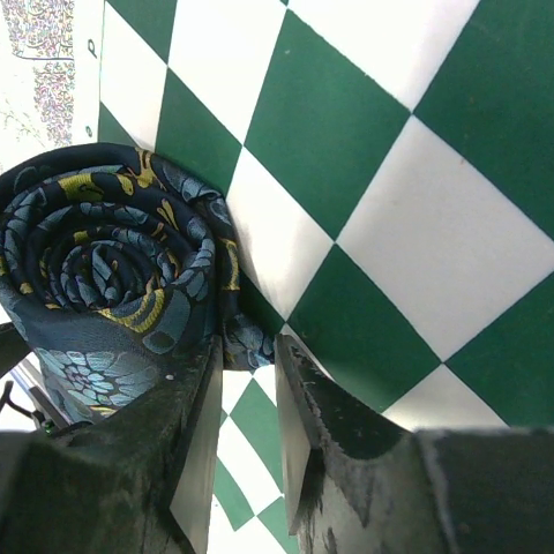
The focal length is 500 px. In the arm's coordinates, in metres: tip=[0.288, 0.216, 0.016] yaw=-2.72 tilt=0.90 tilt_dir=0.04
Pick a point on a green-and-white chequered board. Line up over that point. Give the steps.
Green-and-white chequered board: pixel (464, 152)
Going straight down, the gripper lands at: (253, 341)
Error right in the picture: about 0.047 m
Error up in the picture: about 0.068 m
Picture right, in the arm's axes = (cos(yaw), sin(yaw)) = (cos(-2.72), sin(-2.72)) = (-0.912, -0.409)
Picture up, in the arm's axes = (-sin(yaw), cos(yaw)) = (0.409, -0.912)
Move = error right * picture right + error up * picture up = 0.047 * (-0.912, -0.409) + 0.068 * (0.409, -0.912) = (-0.015, -0.081) m
New position = tip + move = (0.288, 0.216) + (-0.015, -0.081) = (0.273, 0.135) m
Distance to move = sqrt((-0.015)^2 + (-0.081)^2) = 0.082 m
Lined up to begin with (within 0.02 m)? 0.082 >= 0.02, so no
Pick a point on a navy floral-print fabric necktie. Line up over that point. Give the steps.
Navy floral-print fabric necktie: pixel (104, 236)
Going straight down, the gripper lands at: (253, 341)
Error right in the picture: about -0.053 m
Error up in the picture: about 0.022 m
Picture right, in the arm's axes = (cos(yaw), sin(yaw)) = (cos(-2.72), sin(-2.72)) = (-0.912, -0.409)
Picture up, in the arm's axes = (-sin(yaw), cos(yaw)) = (0.409, -0.912)
Move = error right * picture right + error up * picture up = -0.053 * (-0.912, -0.409) + 0.022 * (0.409, -0.912) = (0.057, 0.002) m
New position = tip + move = (0.288, 0.216) + (0.057, 0.002) = (0.345, 0.218) m
Distance to move = sqrt(0.057^2 + 0.002^2) = 0.057 m
Lined up to begin with (within 0.02 m)? 0.057 >= 0.02, so no
